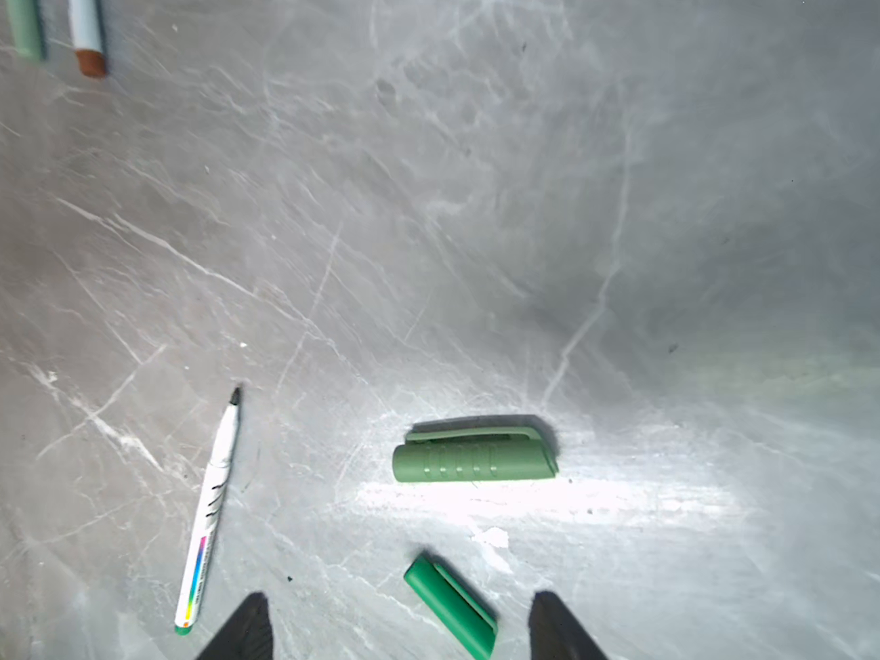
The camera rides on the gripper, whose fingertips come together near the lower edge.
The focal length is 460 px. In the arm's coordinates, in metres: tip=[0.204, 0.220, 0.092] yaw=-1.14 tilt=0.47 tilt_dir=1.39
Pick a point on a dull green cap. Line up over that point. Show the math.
Dull green cap: pixel (473, 456)
Where the gripper would land: (482, 472)
Gap right in the picture ≈ -0.004 m
Gap up in the picture ≈ 0.004 m
Picture right, in the arm's axes = (cos(yaw), sin(yaw)) = (cos(-1.14), sin(-1.14)) = (0.418, -0.909)
Picture up, in the arm's axes = (-sin(yaw), cos(yaw)) = (0.909, 0.418)
Move = gap right × picture right + gap up × picture up = -0.004 × (0.418, -0.909) + 0.004 × (0.909, 0.418) = (0.002, 0.005) m
New position = tip + move = (0.204, 0.220) + (0.002, 0.005) = (0.206, 0.225) m
Distance to move = √(0.002² + 0.005²) = 0.005 m
Already lined up (within 0.02 m)? 0.005 < 0.02, so yes
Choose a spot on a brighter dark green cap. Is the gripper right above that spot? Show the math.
Brighter dark green cap: pixel (452, 610)
Where the gripper would land: (482, 472)
Gap right in the picture ≈ -0.009 m
Gap up in the picture ≈ -0.056 m
Picture right, in the arm's axes = (cos(yaw), sin(yaw)) = (cos(-1.14), sin(-1.14)) = (0.418, -0.909)
Picture up, in the arm's axes = (-sin(yaw), cos(yaw)) = (0.909, 0.418)
Move = gap right × picture right + gap up × picture up = -0.009 × (0.418, -0.909) + (-0.056) × (0.909, 0.418) = (-0.055, -0.015) m
New position = tip + move = (0.204, 0.220) + (-0.055, -0.015) = (0.149, 0.205) m
Distance to move = √((-0.055)² + (-0.015)²) = 0.057 m
Lined up (within 0.02 m)? 0.057 ≥ 0.02, so no
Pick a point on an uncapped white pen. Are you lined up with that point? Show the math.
Uncapped white pen: pixel (213, 509)
Where the gripper would land: (482, 472)
Gap right in the picture ≈ -0.127 m
Gap up in the picture ≈ -0.041 m
Picture right, in the arm's axes = (cos(yaw), sin(yaw)) = (cos(-1.14), sin(-1.14)) = (0.418, -0.909)
Picture up, in the arm's axes = (-sin(yaw), cos(yaw)) = (0.909, 0.418)
Move = gap right × picture right + gap up × picture up = -0.127 × (0.418, -0.909) + (-0.041) × (0.909, 0.418) = (-0.090, 0.098) m
New position = tip + move = (0.204, 0.220) + (-0.090, 0.098) = (0.114, 0.318) m
Distance to move = √((-0.090)² + 0.098²) = 0.133 m
Lined up (within 0.02 m)? 0.133 ≥ 0.02, so no
